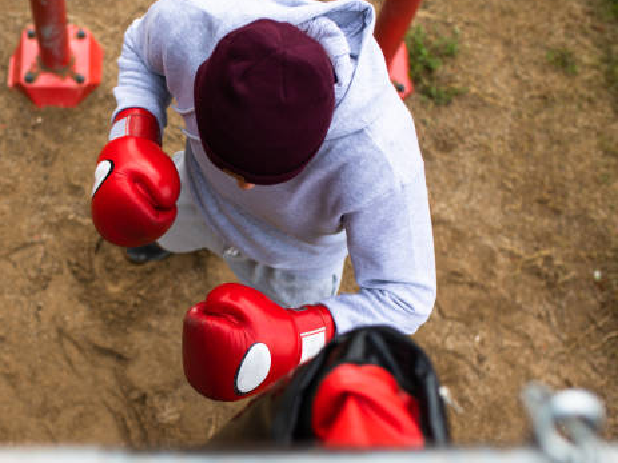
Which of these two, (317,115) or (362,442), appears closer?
(362,442)

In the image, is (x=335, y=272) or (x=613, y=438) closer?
(x=335, y=272)

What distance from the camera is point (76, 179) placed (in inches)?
91.1

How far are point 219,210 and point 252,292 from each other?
0.37 m

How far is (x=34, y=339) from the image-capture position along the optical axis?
81.8 inches

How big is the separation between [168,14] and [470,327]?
1.58 meters

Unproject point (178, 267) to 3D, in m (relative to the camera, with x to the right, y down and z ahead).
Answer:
(-0.49, 0.13, 2.27)

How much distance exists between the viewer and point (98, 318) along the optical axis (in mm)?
2132

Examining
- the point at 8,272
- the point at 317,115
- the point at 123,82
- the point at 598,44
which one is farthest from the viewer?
the point at 598,44

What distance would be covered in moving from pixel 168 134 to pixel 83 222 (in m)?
0.49

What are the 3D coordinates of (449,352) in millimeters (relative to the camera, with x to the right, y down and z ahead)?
(514, 446, 2282)

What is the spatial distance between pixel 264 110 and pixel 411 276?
21.5 inches

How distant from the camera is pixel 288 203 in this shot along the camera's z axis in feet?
4.54

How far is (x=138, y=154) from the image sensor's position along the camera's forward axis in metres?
1.50

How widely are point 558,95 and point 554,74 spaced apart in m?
0.12

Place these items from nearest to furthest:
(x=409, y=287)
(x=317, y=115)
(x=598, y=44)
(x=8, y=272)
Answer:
1. (x=317, y=115)
2. (x=409, y=287)
3. (x=8, y=272)
4. (x=598, y=44)

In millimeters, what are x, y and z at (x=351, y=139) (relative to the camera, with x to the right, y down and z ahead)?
(85, -184, 1229)

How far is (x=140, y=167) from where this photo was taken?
4.87ft

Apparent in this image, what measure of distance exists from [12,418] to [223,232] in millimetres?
989

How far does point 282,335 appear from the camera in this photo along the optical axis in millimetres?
1332

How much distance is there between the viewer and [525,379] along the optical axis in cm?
228

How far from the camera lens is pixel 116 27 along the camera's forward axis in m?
2.62

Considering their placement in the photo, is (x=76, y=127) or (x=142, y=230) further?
(x=76, y=127)
